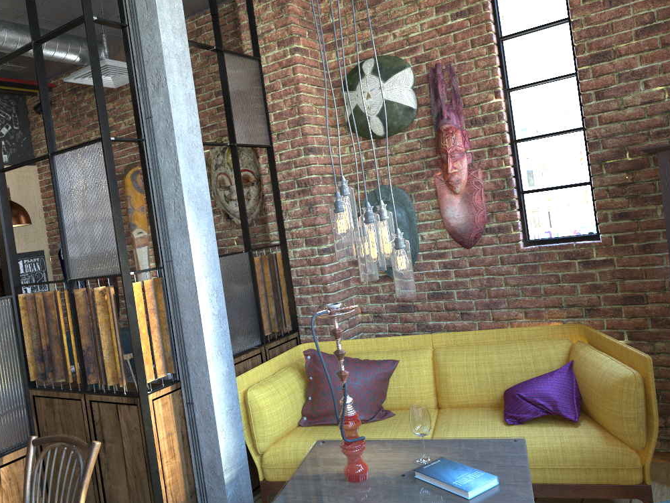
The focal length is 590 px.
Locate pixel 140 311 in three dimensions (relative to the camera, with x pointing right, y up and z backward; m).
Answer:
(-0.96, -0.30, -2.86)

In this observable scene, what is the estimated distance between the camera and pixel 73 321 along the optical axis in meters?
2.98

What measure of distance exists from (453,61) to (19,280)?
2.89 metres

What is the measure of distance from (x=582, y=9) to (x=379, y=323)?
2237mm

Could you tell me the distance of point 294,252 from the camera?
3954mm

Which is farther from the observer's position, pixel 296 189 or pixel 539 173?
pixel 296 189

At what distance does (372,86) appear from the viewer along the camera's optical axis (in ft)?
12.4

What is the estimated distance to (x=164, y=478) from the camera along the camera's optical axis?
2.89m

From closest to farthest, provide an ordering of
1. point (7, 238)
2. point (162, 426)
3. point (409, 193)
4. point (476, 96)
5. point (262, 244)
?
point (162, 426) → point (7, 238) → point (476, 96) → point (409, 193) → point (262, 244)

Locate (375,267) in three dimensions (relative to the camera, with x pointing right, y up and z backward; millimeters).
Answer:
(152, -60, -2252)

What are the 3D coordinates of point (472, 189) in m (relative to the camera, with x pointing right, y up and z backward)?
(0.82, 0.37, -3.64)

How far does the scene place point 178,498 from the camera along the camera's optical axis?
2.96 meters

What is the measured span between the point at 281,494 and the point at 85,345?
4.40ft

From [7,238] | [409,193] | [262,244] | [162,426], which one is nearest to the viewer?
[162,426]

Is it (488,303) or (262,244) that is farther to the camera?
(262,244)

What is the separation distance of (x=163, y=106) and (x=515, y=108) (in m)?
2.09

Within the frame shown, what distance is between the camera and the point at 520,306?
364 centimetres

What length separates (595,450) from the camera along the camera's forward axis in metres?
2.81

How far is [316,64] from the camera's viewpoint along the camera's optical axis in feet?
13.0

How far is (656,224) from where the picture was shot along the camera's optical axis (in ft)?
10.7

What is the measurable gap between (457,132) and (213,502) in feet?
8.11

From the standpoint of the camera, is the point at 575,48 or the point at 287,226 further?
the point at 287,226

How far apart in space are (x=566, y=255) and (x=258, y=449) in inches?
79.9
